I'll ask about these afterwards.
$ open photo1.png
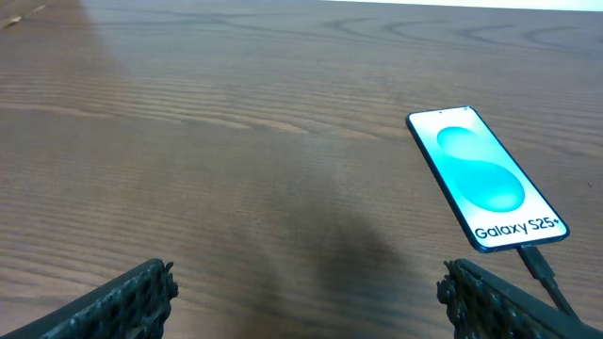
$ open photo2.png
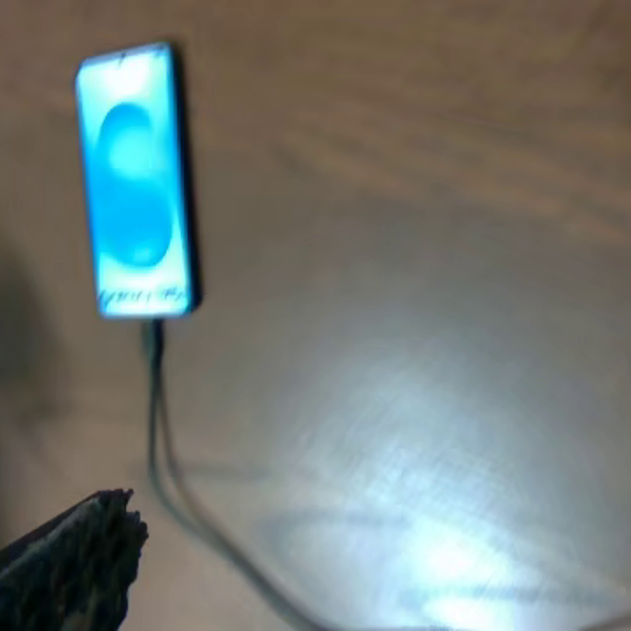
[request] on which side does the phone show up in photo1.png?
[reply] right
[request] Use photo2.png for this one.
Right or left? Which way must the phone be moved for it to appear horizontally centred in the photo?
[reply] right
